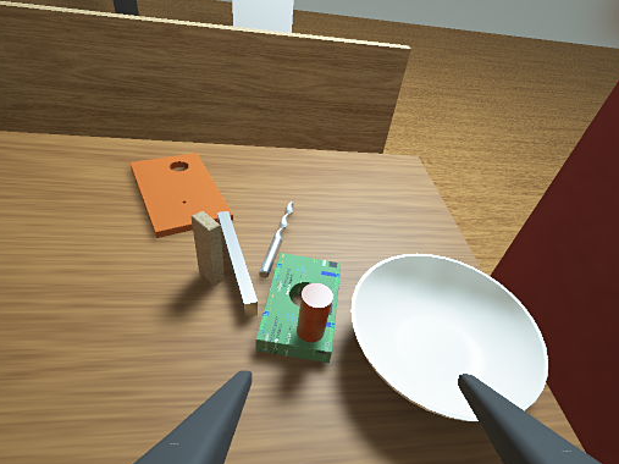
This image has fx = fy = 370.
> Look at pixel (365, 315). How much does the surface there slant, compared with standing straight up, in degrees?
42°
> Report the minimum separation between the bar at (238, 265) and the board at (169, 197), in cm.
0.5 centimetres
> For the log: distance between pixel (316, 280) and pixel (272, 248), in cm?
6.8 centimetres
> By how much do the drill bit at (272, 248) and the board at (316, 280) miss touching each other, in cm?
0.5 centimetres
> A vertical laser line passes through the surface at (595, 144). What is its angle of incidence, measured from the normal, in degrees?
90°
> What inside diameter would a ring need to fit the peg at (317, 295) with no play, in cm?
2.5 centimetres
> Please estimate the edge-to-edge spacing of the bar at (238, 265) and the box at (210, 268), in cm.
0.9 centimetres
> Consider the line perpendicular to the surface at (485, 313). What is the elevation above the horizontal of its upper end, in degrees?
46°
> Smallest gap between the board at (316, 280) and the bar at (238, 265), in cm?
0.7 centimetres
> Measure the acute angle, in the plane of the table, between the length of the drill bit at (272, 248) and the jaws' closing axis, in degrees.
81°
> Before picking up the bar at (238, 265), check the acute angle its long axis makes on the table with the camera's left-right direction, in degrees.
70°
